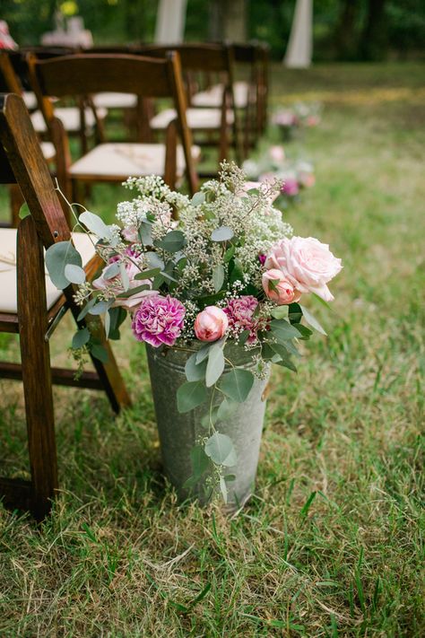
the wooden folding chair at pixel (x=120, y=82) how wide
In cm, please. 42 centimeters.
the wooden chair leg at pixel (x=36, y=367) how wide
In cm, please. 5 centimeters.
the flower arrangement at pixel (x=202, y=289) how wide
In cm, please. 43 centimeters.
